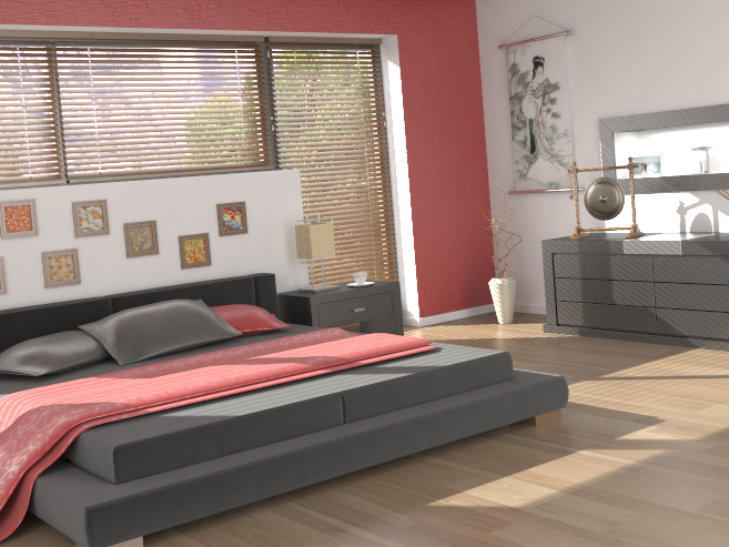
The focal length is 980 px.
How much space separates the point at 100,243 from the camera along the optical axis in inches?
218

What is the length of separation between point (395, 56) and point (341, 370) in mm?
3445

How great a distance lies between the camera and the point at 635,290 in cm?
591

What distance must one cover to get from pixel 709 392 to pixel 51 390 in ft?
9.60

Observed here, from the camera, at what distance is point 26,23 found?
17.5 ft

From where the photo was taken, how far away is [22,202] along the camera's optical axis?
17.3 ft

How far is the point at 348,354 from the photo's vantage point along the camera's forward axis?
14.0ft

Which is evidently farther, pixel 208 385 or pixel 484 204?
pixel 484 204

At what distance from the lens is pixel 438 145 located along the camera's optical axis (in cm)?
722

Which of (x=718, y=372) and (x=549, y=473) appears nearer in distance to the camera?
(x=549, y=473)

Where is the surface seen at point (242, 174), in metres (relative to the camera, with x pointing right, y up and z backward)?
(-0.76, 0.62, -6.10)

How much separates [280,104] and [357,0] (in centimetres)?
93

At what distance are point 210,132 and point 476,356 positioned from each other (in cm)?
281

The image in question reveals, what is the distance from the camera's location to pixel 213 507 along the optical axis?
3259 mm

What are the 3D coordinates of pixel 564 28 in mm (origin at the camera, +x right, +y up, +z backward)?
(1381, 1697, -6772)

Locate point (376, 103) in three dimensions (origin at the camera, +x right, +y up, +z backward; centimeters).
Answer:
(9, 124, -713)

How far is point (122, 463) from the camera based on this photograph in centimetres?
322

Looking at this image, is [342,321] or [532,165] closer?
[342,321]

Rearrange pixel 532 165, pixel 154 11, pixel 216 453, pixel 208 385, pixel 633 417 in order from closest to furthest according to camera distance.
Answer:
pixel 216 453 → pixel 208 385 → pixel 633 417 → pixel 154 11 → pixel 532 165

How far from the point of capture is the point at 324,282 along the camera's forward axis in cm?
624

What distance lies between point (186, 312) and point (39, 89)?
66.7 inches

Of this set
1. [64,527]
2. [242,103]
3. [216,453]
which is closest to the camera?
[64,527]

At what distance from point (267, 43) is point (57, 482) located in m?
3.96
